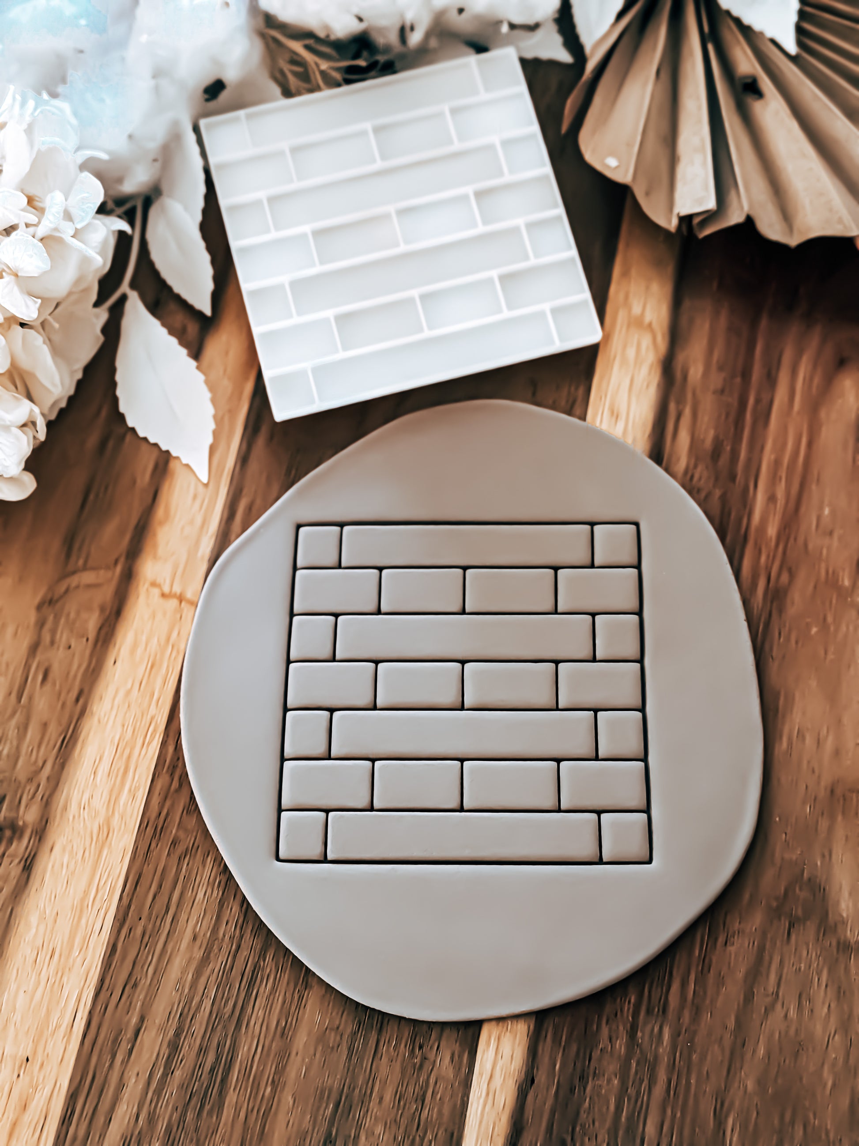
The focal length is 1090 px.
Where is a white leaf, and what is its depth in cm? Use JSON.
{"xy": [163, 389], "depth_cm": 24.1}
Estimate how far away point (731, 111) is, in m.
0.223
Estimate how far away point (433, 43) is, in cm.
24.3
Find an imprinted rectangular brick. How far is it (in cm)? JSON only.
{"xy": [463, 837], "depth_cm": 21.8}
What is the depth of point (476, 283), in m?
0.235
